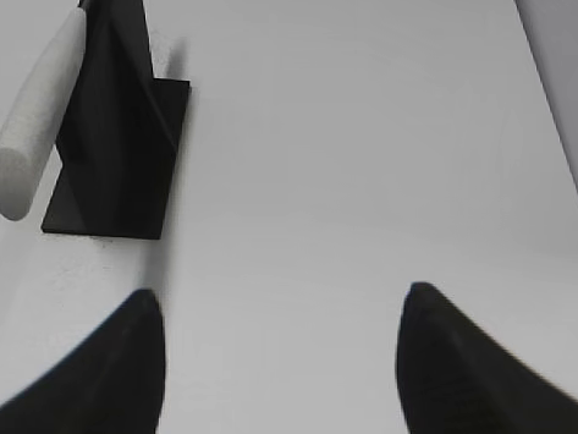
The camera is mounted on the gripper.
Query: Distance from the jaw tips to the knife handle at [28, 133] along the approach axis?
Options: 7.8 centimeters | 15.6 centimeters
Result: 15.6 centimeters
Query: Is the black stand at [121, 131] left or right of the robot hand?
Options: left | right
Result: left
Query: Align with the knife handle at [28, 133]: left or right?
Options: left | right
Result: left
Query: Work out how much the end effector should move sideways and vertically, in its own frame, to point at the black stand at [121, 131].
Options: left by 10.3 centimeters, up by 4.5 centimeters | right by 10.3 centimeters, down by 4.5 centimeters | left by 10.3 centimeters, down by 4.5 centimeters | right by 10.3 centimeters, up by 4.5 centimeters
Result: left by 10.3 centimeters, down by 4.5 centimeters
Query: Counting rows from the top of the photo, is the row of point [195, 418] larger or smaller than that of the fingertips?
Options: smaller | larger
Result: larger
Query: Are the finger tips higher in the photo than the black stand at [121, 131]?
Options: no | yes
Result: no
